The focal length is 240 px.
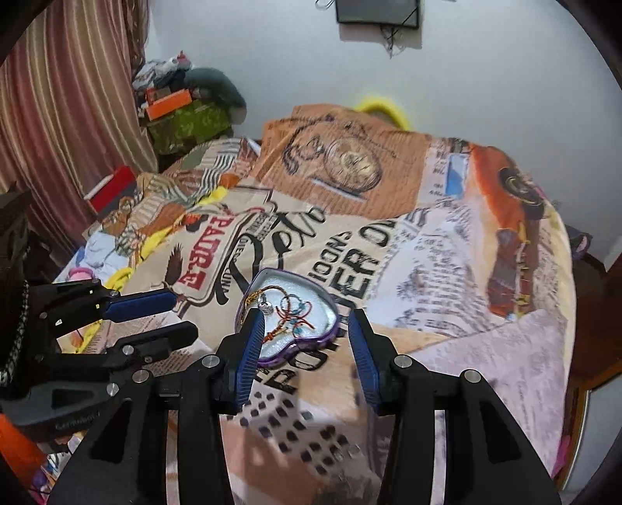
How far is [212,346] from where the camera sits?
239mm

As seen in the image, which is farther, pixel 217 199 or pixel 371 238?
pixel 217 199

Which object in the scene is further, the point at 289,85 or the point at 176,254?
the point at 289,85

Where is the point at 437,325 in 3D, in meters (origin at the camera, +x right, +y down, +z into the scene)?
(0.131, 0.067, 0.200)

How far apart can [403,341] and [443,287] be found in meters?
0.08

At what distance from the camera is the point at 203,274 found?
293 mm

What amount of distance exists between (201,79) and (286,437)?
1.64 metres

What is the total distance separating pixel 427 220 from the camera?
12.66 inches

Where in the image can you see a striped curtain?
[66, 117]

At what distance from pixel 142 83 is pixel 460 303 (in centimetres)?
206.4

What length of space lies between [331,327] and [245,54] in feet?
5.37

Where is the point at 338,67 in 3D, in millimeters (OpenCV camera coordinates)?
(192, -1012, 981)

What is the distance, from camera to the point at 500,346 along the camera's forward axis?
7.08 inches

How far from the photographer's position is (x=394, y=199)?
0.46 meters

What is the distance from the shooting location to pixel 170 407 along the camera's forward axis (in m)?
0.06

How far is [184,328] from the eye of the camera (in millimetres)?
132

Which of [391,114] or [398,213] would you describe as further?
[391,114]

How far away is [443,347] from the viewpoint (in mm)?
180
